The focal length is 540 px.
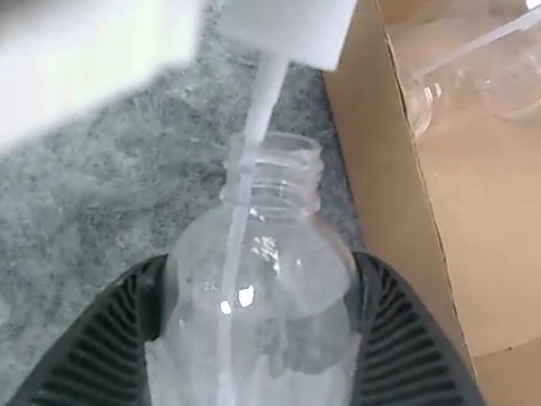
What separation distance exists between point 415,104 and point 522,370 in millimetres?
109

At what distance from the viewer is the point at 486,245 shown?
225 mm

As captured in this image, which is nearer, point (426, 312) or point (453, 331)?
point (426, 312)

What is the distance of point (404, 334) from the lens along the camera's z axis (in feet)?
0.340

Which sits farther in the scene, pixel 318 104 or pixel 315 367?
pixel 318 104

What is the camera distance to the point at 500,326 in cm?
22.1

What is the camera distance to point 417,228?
6.66 inches

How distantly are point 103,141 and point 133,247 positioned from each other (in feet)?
0.125

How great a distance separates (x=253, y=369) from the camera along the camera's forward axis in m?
0.116

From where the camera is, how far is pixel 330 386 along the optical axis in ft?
0.384

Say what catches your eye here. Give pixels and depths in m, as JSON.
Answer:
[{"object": "cardboard box", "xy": [392, 172], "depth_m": 0.175}]

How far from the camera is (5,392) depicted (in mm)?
171

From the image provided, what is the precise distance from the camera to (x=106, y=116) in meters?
0.188

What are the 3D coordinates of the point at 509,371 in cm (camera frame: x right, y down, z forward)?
(8.7, 6.1, 19.6)

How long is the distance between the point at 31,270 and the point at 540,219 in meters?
0.203

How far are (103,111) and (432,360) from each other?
0.139 meters

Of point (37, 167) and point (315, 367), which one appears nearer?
point (315, 367)

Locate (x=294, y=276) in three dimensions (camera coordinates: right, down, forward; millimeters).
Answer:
(5, 16, 117)
